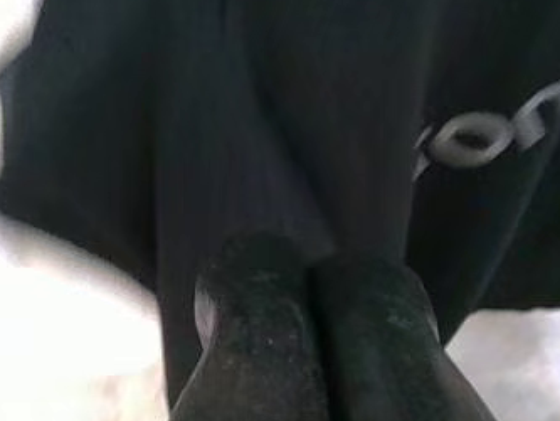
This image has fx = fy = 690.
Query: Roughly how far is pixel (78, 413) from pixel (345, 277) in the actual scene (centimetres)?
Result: Roughly 76.9 centimetres in a straight line.
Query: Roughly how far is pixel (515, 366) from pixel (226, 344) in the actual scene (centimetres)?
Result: Roughly 73.6 centimetres in a straight line.
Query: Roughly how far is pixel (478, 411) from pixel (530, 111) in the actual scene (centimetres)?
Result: Roughly 23.3 centimetres in a straight line.
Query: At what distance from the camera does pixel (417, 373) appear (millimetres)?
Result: It's 63 millimetres away.
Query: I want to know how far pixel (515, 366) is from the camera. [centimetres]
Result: Looks like 74.0 centimetres.
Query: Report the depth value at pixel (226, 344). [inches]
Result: Pixel (226, 344) sits about 2.7 inches away.
